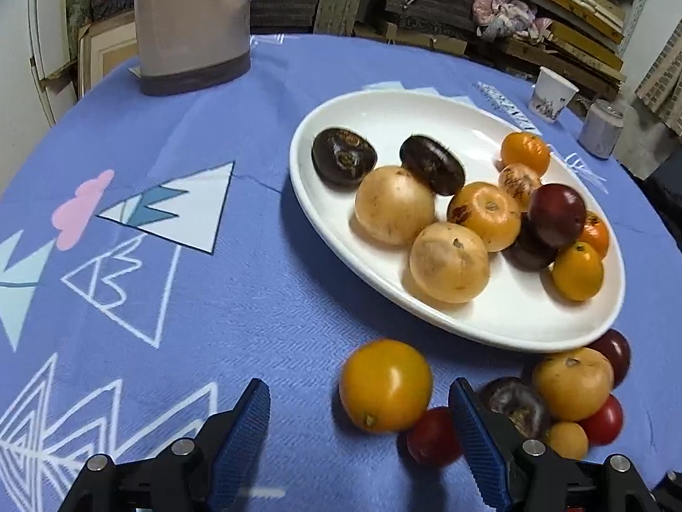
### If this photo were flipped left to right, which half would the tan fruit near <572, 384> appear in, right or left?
left

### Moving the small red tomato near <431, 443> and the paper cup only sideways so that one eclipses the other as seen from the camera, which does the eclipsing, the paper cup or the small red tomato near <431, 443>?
the small red tomato

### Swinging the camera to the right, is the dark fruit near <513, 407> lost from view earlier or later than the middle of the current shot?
later

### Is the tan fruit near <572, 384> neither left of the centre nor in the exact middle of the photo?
yes

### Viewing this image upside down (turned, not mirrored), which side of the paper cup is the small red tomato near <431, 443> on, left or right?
right

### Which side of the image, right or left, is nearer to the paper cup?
right

